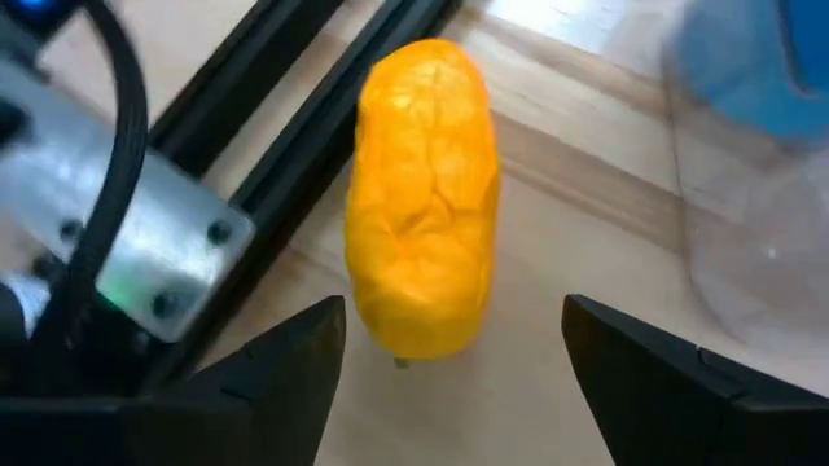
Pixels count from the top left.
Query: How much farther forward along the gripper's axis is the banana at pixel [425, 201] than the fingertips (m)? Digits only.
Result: 0.016
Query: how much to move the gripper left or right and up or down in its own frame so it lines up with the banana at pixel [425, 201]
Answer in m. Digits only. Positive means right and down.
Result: -0.008, -0.025
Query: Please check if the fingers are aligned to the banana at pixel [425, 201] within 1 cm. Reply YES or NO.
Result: NO
